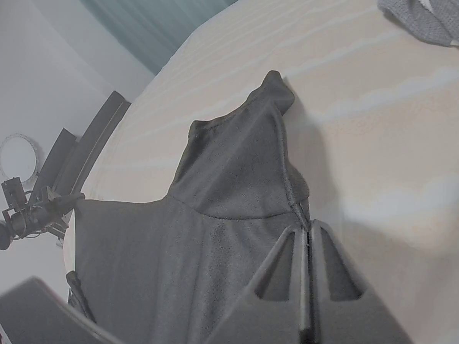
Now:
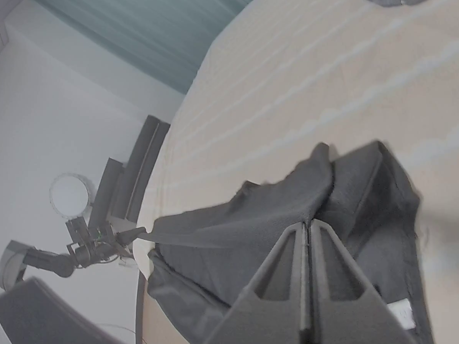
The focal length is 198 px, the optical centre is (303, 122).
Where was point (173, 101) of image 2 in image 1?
[143, 80]
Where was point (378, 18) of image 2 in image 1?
[412, 57]
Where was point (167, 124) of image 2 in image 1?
[129, 104]
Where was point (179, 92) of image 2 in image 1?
[151, 72]
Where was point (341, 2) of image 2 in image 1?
[353, 17]
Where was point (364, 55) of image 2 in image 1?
[383, 116]
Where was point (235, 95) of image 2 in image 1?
[187, 107]
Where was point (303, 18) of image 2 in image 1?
[296, 26]
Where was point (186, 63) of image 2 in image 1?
[165, 45]
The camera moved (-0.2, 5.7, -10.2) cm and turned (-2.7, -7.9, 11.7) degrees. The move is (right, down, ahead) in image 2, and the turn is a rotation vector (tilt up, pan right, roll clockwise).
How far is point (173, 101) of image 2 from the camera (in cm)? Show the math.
In image 1: (143, 80)
Lens distortion: too large to triangulate
Depth by eye ≈ 232.9 cm
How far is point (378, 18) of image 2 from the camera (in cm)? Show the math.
In image 1: (412, 57)
Lens distortion: too large to triangulate
Depth by eye ≈ 23.5 cm
